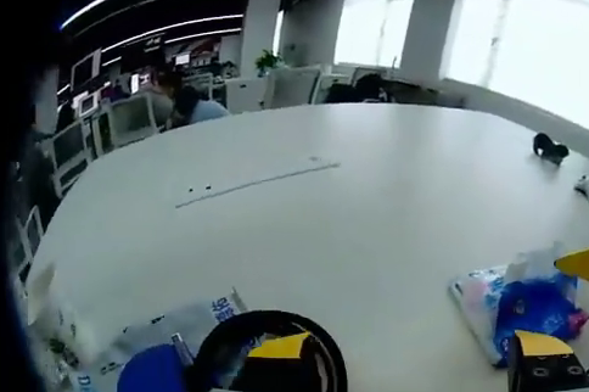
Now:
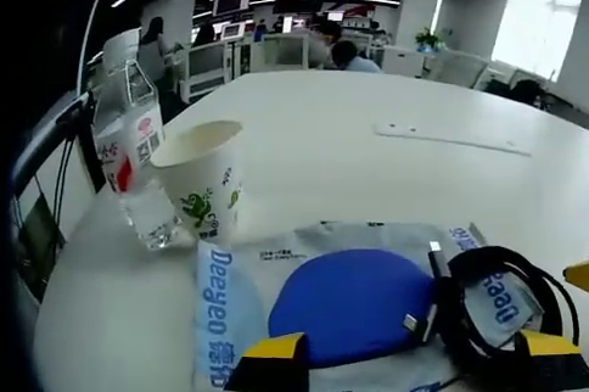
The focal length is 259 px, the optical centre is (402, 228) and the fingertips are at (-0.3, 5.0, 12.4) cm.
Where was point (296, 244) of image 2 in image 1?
[116, 354]
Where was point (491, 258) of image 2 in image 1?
[246, 324]
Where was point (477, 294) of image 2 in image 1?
[239, 362]
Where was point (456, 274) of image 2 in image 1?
[207, 353]
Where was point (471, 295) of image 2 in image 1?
[232, 367]
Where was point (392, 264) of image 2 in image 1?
[166, 358]
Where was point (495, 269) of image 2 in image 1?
[255, 332]
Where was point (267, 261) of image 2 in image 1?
[104, 375]
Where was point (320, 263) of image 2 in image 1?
[129, 368]
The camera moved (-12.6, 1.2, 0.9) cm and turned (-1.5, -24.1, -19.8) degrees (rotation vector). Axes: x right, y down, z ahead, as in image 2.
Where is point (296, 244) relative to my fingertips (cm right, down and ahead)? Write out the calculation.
Match in image 1: (116, 354)
Lens distortion: too large to triangulate
Depth ≈ 17.0 cm
Right of the camera ≈ -7.4 cm
Down from the camera ≈ 1.1 cm
Offset = (right, down, depth) - fingertips = (-7.4, 1.1, 17.0) - (-0.3, 5.0, 12.4) = (-7.1, -3.9, 4.6) cm
Would the fingertips close on that exact spot? no
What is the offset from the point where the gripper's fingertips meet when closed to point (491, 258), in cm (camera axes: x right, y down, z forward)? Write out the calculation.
Match in image 1: (246, 324)
Lens distortion: too large to triangulate
Depth ≈ 17.5 cm
Right of the camera ≈ 6.3 cm
Down from the camera ≈ 2.1 cm
Offset = (right, down, depth) - fingertips = (6.3, 2.1, 17.5) - (-0.3, 5.0, 12.4) = (6.6, -2.9, 5.1) cm
Would the fingertips close on that exact spot? no
